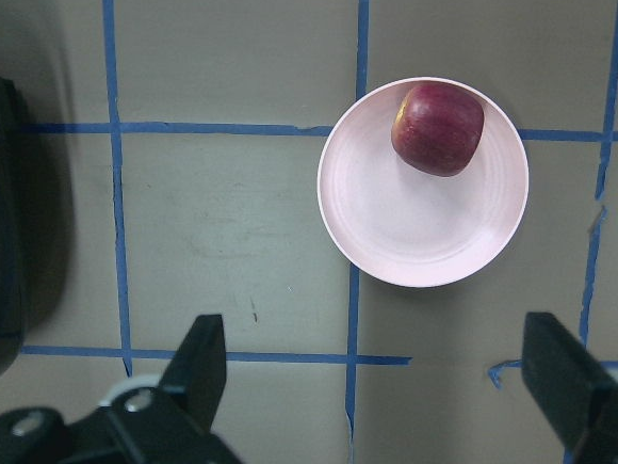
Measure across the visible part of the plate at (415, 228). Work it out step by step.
Actual span ≈ 19.6 cm
Edge pixels: (318, 181), (527, 181)
Span in pixels = 527 - 318 = 209 px
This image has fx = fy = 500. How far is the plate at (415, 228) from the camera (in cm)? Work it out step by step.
Distance from the camera = focal length * actual span / span in pixels = 500 * 19.6 / 209 = 46.9 cm
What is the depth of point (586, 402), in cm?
10.9
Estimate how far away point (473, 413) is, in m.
0.536
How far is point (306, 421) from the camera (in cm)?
54.1
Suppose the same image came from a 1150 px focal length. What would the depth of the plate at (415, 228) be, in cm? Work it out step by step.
Distance from the camera = focal length * actual span / span in pixels = 1150 * 19.6 / 209 = 107.8 cm
